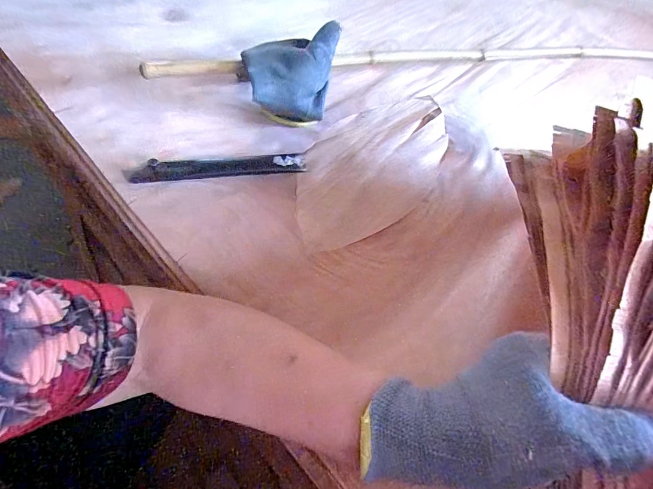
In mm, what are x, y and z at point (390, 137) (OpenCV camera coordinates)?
(69, -116, 372)

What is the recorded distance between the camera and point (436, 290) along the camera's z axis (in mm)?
288

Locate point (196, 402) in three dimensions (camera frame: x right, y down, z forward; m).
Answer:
(-0.086, 0.104, 0.232)

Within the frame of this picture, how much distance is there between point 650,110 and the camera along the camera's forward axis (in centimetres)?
18.9

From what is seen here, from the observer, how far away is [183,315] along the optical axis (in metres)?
0.237

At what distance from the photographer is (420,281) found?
293mm

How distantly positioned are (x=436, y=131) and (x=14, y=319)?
0.383 m

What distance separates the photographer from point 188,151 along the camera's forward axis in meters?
0.345

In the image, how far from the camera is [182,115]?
371 mm

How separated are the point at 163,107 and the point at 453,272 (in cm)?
34.4

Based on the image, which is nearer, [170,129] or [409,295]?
[409,295]

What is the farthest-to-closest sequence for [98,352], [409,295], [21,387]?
[409,295] > [98,352] > [21,387]

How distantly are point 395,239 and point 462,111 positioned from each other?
0.208m

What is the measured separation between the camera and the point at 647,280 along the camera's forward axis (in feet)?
0.541

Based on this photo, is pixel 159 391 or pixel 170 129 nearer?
pixel 159 391

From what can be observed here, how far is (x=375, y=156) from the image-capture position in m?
0.356

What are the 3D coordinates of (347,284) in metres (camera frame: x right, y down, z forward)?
(0.018, 0.033, 0.293)

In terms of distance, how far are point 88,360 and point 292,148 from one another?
0.826ft

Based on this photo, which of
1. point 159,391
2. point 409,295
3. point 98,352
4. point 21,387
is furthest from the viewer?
point 409,295

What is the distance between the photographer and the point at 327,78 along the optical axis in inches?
13.88

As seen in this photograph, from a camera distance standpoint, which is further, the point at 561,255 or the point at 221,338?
the point at 221,338

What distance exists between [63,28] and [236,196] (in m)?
0.328

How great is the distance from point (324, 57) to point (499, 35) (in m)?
0.400
